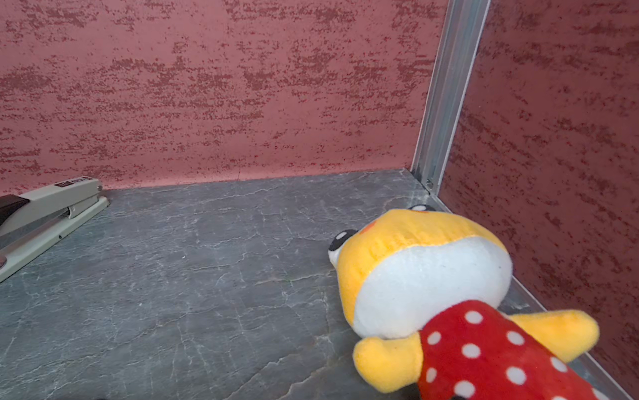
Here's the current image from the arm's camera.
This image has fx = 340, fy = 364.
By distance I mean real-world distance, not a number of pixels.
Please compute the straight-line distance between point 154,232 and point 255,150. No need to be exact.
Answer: roughly 182 mm
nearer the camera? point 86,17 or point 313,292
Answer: point 313,292
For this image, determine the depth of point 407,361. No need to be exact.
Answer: roughly 196 mm
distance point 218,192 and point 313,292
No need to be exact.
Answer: roughly 196 mm
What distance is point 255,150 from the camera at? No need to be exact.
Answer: roughly 469 mm
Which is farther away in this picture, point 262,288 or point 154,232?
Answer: point 154,232
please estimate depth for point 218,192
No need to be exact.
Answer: roughly 417 mm
